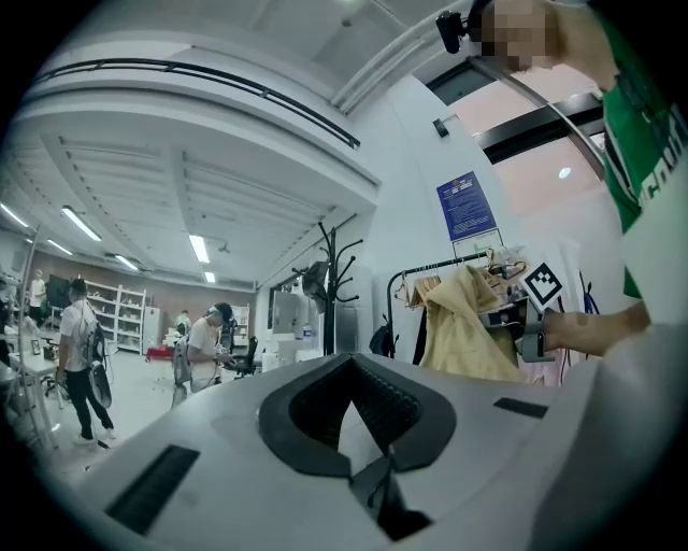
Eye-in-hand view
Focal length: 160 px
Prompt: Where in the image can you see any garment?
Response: [463, 324]

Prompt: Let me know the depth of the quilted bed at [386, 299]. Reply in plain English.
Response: I can't see the quilted bed here.

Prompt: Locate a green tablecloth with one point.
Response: There isn't a green tablecloth in this view.

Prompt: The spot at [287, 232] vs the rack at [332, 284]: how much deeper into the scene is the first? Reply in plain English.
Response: The spot at [287, 232] sits deeper in the scene than the rack at [332, 284], by 175 cm.

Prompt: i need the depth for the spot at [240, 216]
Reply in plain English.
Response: The camera sees the spot at [240, 216] at a depth of 198 cm.

